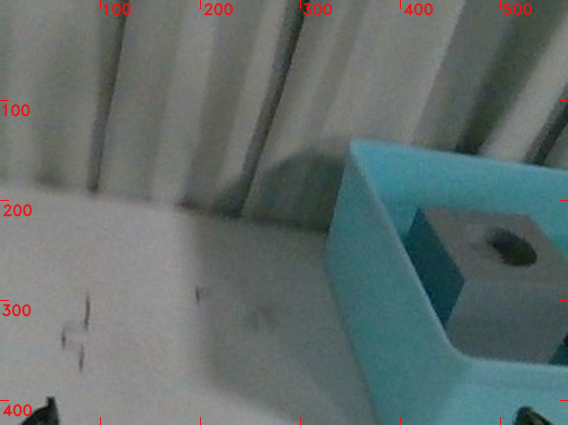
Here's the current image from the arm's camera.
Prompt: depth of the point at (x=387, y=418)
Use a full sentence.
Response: Along the camera's viewing axis, the point at (x=387, y=418) is 0.472 m out.

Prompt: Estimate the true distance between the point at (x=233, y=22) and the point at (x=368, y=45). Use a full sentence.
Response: A straight line from the point at (x=233, y=22) to the point at (x=368, y=45) would be 0.096 m long.

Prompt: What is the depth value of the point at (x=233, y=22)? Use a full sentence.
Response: The scene depth at the point at (x=233, y=22) is 0.547 m.

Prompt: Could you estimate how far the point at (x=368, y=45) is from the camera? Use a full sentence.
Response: The scene depth at the point at (x=368, y=45) is 0.555 m.

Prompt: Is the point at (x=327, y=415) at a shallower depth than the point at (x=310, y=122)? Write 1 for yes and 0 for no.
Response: 1

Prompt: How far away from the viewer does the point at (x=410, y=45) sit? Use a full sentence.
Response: The picture puts the point at (x=410, y=45) at a depth of 0.566 m.

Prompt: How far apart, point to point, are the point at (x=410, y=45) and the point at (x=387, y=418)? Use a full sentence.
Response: The Euclidean distance from the point at (x=410, y=45) to the point at (x=387, y=418) measures 0.262 m.

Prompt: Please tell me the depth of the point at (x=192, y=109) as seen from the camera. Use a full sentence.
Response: The point at (x=192, y=109) has a depth from the camera of 0.583 m.

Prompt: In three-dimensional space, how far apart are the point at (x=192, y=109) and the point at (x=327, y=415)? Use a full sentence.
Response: The point at (x=327, y=415) lies at a distance from the point at (x=192, y=109) of about 0.248 m.

